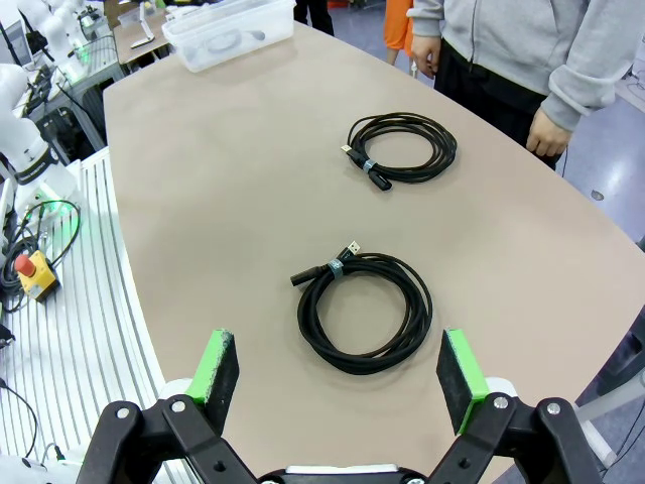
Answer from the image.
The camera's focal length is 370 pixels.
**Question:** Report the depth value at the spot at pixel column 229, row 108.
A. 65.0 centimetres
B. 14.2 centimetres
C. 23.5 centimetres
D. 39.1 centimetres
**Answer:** A

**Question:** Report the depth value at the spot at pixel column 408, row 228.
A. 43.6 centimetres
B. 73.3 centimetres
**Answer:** A

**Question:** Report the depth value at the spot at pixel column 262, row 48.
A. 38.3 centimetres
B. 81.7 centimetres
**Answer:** B

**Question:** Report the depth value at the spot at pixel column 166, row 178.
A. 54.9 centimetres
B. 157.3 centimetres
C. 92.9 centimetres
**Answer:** A

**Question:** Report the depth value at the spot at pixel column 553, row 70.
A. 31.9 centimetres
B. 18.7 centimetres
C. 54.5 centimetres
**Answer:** C

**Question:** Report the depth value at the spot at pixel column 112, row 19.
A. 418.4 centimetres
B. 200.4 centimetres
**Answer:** B

